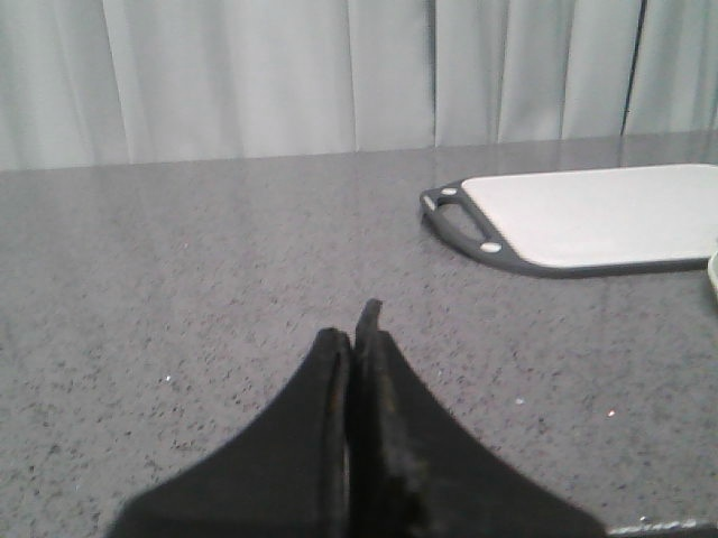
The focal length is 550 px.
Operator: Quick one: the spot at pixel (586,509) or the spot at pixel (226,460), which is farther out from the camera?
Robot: the spot at pixel (586,509)
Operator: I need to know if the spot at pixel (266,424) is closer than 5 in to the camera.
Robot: yes
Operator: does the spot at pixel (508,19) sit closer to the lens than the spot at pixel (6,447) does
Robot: no
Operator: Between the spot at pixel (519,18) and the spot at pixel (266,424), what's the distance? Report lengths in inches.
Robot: 30.1 in
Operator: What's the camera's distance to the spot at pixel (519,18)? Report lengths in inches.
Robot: 28.9 in
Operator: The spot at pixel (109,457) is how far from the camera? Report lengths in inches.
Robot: 10.2 in
